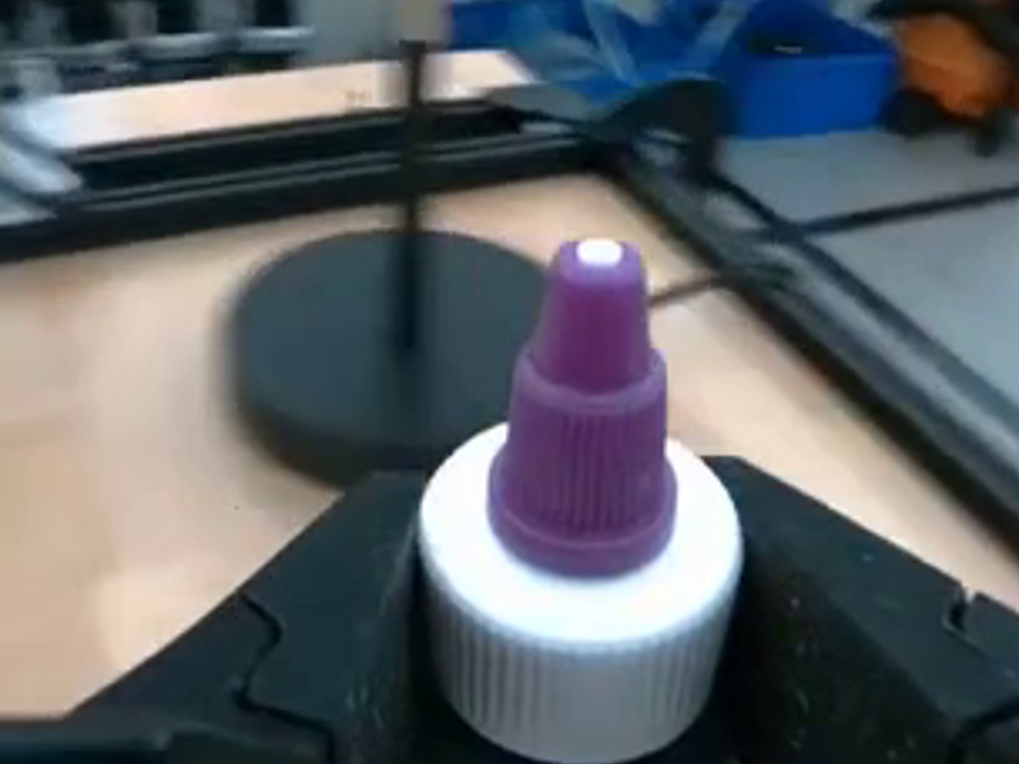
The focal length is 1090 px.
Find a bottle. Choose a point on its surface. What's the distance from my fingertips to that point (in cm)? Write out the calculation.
Where the fingertips would meet: pixel (563, 498), depth ≈ 10.9 cm
Bottle: pixel (574, 527), depth ≈ 8.1 cm
Ahead = object depth - fingertip depth = 8.1 - 10.9 = -2.8 cm
Right of the fingertips ≈ -0.2 cm
Down from the fingertips ≈ -0.2 cm
Straight-line distance = sqrt(ahead^2 + right^2 + down^2) = sqrt((-2.8)^2 + (-0.2)^2 + (-0.2)^2) = 2.8 cm
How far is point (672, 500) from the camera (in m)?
0.086
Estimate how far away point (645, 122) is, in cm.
60.1
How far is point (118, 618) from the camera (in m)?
0.342
